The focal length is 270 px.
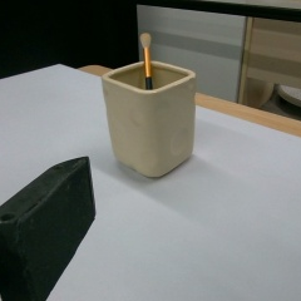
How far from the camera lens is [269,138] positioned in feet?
1.21

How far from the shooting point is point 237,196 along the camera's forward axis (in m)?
0.28

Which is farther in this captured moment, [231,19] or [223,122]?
[231,19]

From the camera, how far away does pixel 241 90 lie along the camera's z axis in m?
1.49

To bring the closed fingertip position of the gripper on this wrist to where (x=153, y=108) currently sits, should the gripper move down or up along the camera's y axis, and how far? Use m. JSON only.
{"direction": "up", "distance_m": 0.046}

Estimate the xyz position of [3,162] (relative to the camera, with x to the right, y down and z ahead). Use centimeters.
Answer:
(-17.7, 1.4, 36.3)

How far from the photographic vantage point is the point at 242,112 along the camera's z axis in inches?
19.21

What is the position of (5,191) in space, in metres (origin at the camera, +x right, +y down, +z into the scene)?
(-0.151, 0.043, 0.315)

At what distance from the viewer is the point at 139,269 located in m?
0.22

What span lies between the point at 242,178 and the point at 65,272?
19.7cm

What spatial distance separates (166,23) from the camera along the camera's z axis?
5.354 ft

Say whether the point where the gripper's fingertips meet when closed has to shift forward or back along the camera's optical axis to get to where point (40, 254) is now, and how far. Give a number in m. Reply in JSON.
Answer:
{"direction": "back", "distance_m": 0.039}

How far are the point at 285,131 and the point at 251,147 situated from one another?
118 mm

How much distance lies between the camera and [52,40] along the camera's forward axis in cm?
146.6

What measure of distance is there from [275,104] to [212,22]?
80.1 cm

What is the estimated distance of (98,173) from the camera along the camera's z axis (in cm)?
32.9

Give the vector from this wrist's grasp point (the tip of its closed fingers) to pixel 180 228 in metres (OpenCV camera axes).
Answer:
(0.001, 0.065, 0.139)

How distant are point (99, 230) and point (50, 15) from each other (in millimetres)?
1442

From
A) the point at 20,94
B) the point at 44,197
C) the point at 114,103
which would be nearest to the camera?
the point at 44,197

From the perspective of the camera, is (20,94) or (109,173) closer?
(109,173)

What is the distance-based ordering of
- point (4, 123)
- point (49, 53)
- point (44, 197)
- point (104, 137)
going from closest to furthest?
1. point (44, 197)
2. point (104, 137)
3. point (4, 123)
4. point (49, 53)

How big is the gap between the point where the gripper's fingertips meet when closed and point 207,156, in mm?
237

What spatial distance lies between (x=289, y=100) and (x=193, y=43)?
0.77 m

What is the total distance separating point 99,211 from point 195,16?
1.48m

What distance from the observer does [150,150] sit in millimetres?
283

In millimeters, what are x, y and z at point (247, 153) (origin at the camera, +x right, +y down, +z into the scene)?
(127, 4, 341)

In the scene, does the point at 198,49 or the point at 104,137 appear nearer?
the point at 104,137
